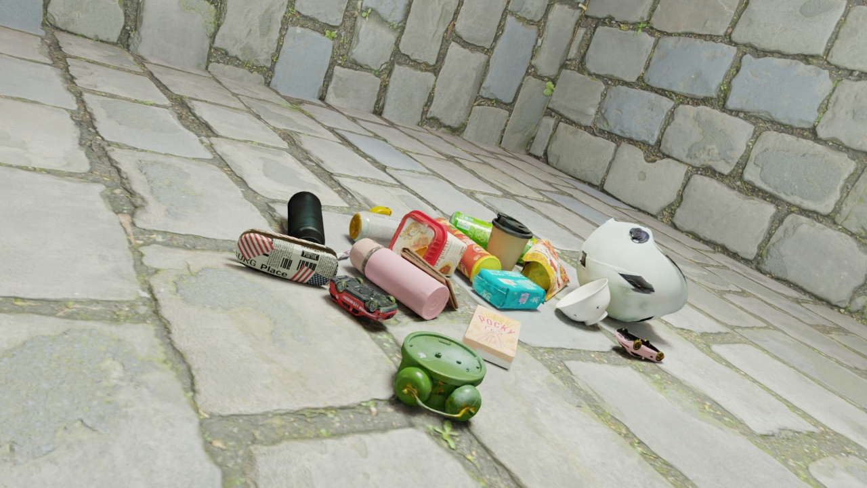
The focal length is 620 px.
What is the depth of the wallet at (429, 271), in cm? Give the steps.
Opposite edges: (402, 248), (458, 307)
Real span across the view ≈ 14.5 cm
Apparent span = √((458 - 402)² + (307 - 248)²) = 81 px
Distance = focal length · real span / apparent span = 620 · 14.5 / 81 = 111.0 cm
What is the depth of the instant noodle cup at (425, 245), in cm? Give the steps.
Opposite edges: (397, 226), (461, 258)
Real span across the view ≈ 14.2 cm
Apparent span = √((461 - 397)² + (258 - 226)²) = 72 px
Distance = focal length · real span / apparent span = 620 · 14.2 / 72 = 122.3 cm
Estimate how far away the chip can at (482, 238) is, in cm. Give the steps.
Opposite edges: (449, 221), (529, 249)
Real span across the view ≈ 20.9 cm
Apparent span = √((529 - 449)² + (249 - 221)²) = 85 px
Distance = focal length · real span / apparent span = 620 · 20.9 / 85 = 152.4 cm
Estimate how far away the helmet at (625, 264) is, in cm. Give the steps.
Opposite edges: (605, 221), (675, 312)
Real span across the view ≈ 25.1 cm
Apparent span = √((675 - 605)² + (312 - 221)²) = 115 px
Distance = focal length · real span / apparent span = 620 · 25.1 / 115 = 135.3 cm
